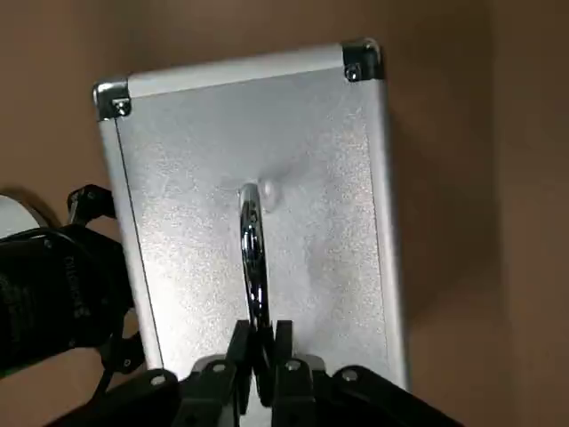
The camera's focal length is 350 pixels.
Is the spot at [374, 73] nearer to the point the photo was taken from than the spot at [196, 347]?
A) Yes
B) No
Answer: A
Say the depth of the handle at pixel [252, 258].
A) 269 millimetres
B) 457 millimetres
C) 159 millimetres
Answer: C
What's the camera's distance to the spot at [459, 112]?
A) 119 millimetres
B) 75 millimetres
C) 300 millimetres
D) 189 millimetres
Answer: C
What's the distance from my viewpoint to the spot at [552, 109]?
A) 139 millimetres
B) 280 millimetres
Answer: B
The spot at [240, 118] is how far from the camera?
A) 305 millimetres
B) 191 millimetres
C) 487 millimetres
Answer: B
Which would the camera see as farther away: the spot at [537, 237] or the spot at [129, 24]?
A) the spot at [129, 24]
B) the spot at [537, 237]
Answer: A
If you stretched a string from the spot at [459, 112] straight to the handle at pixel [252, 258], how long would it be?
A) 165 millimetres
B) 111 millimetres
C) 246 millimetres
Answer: C
